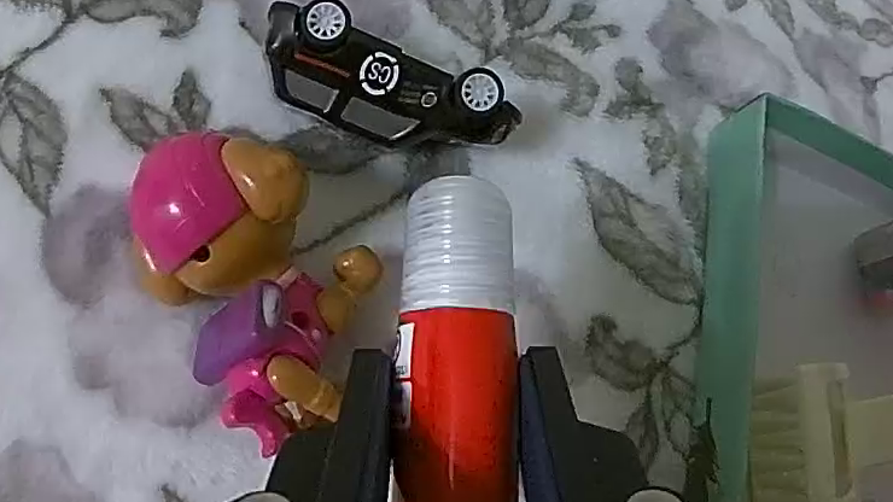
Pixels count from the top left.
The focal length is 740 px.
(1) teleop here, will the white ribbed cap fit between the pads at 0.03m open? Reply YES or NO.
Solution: YES
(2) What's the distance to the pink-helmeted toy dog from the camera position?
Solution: Around 0.157m.
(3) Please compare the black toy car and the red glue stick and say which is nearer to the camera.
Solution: The red glue stick is closest.
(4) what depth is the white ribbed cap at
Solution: It's roughly 0.121m from the lens.
